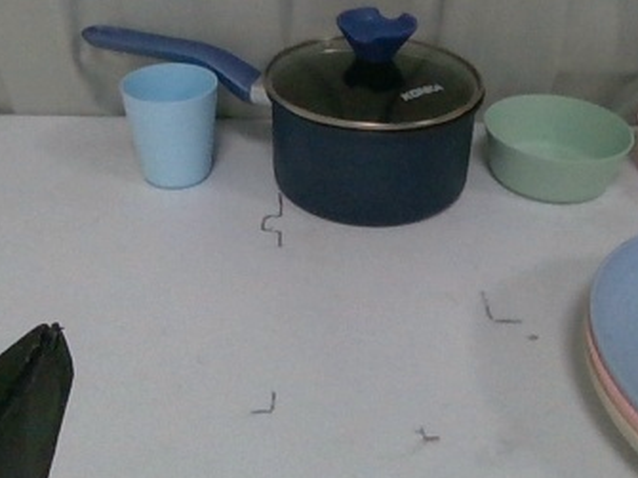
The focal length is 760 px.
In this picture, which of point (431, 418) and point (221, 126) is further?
point (221, 126)

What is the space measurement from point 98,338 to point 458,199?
0.997 feet

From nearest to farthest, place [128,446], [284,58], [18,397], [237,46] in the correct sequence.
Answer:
[18,397]
[128,446]
[284,58]
[237,46]

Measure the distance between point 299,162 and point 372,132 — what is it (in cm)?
7.1

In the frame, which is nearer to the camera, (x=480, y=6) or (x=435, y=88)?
(x=435, y=88)

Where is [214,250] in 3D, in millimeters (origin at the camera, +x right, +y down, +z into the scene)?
(-76, 8, 554)

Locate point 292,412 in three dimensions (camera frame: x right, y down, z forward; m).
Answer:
(-0.015, 0.096, 0.435)

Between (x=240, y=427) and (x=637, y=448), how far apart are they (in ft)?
0.666

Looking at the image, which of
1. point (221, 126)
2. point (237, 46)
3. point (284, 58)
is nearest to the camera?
point (284, 58)

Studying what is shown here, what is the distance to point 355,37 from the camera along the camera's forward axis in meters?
0.547

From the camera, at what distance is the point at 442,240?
1.880 feet

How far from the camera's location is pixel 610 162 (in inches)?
23.27

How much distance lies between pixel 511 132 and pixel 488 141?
0.152 feet

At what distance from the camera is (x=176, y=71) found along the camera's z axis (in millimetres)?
616

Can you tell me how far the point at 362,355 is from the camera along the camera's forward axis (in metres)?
0.473

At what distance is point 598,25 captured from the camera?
2.128 feet

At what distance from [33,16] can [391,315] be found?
1.292 feet

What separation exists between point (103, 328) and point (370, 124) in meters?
0.222

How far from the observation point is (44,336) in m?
0.094

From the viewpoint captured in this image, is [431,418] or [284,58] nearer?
[431,418]

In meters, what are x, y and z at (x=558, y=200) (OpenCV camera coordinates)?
(0.190, -0.031, 0.610)

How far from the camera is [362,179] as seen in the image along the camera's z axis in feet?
1.810

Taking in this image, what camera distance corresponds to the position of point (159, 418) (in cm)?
42.8
